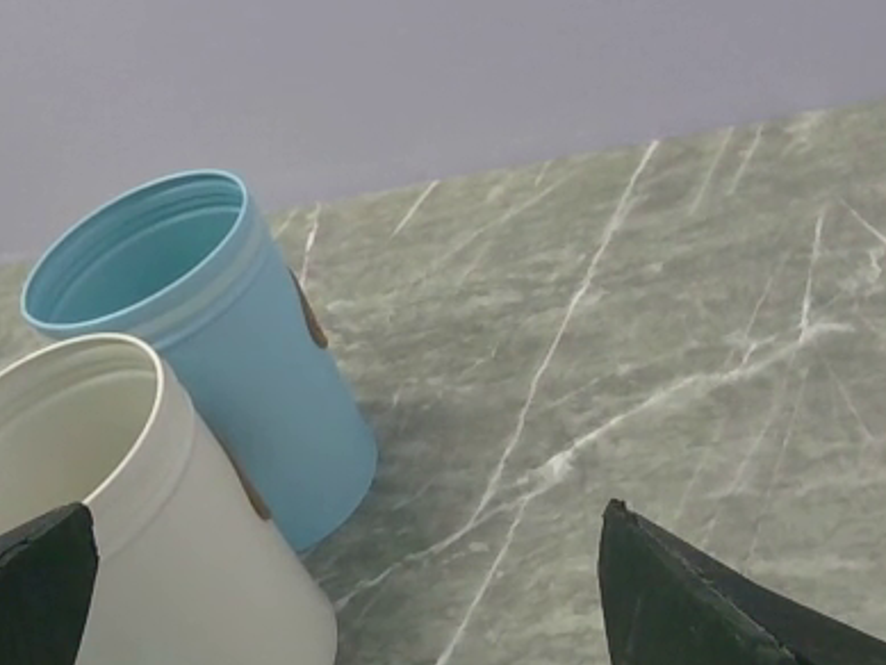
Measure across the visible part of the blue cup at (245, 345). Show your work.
Physical size ≈ 17.9 cm
Endpoints: (92, 215), (377, 457)
Size in the image = √((377 − 92)² + (457 − 215)²) = 374 px
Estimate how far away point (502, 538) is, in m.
0.399
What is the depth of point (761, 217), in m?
0.486
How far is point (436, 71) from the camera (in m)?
0.581
